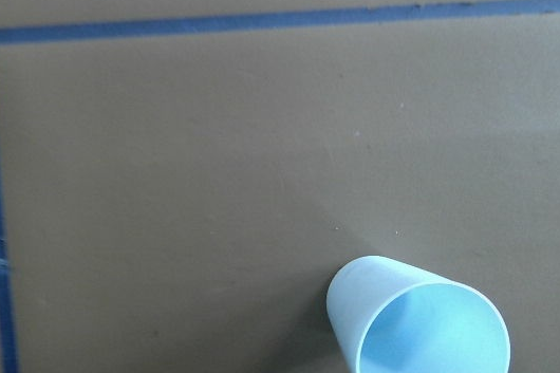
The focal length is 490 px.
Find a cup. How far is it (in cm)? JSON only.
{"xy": [423, 338], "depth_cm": 29.0}
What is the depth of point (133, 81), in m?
0.291
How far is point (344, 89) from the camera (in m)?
0.303
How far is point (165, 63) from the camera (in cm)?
29.2
